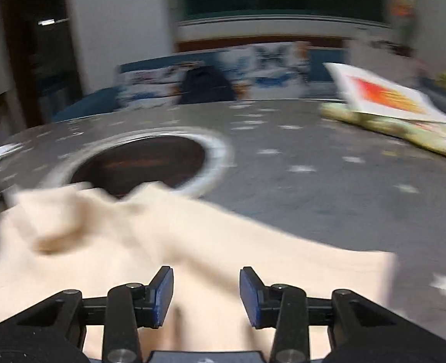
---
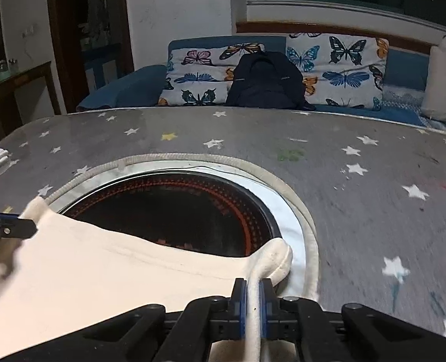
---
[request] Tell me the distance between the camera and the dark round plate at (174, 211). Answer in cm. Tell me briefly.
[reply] 26 cm or so.
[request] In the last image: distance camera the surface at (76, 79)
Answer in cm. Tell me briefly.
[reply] Looks like 242 cm.
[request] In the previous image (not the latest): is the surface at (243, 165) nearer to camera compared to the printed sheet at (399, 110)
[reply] yep
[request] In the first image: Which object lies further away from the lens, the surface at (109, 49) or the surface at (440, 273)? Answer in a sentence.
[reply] The surface at (109, 49), it's more distant.
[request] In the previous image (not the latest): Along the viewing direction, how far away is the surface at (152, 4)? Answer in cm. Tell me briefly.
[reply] Around 185 cm.
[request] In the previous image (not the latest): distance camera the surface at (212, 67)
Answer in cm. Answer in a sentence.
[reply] The surface at (212, 67) sits about 171 cm away.
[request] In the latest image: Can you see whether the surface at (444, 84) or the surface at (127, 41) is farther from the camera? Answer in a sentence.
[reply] The surface at (127, 41) is the more distant one.
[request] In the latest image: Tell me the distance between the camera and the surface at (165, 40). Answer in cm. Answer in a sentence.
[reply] I'd estimate 190 cm.
